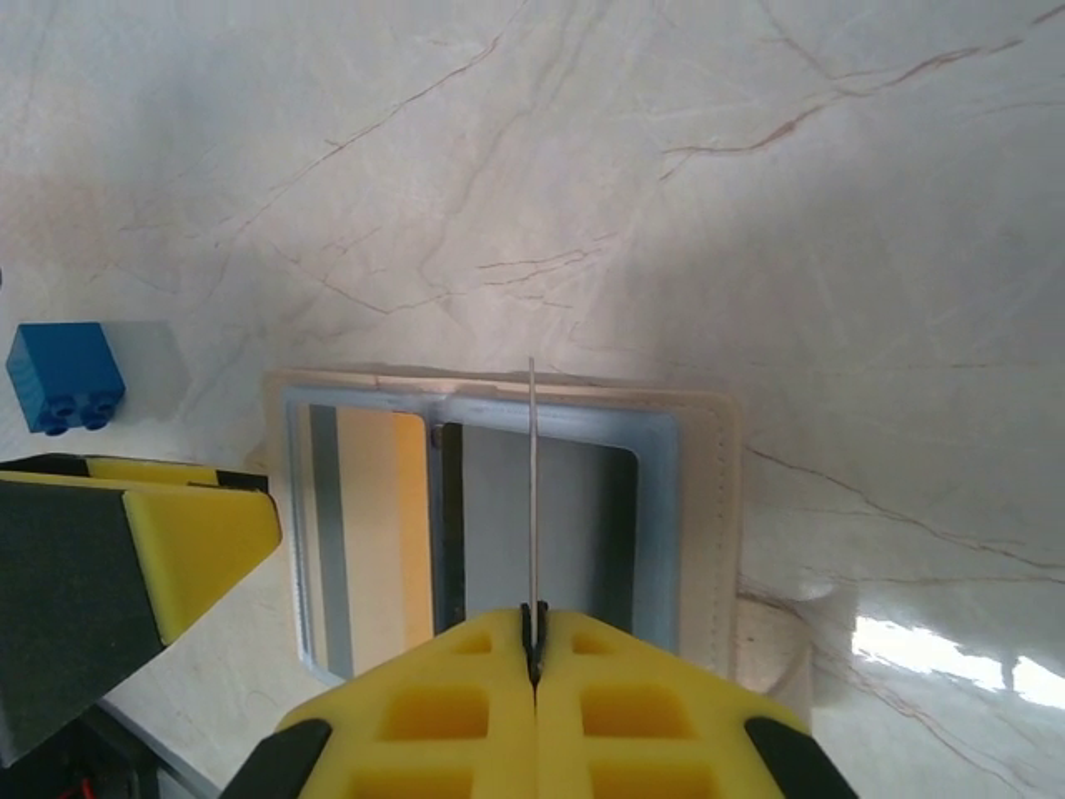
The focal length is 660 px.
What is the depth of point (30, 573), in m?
0.13
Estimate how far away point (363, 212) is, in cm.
18.6
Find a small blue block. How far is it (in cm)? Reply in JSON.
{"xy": [60, 365], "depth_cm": 28.4}
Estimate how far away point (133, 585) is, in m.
0.14
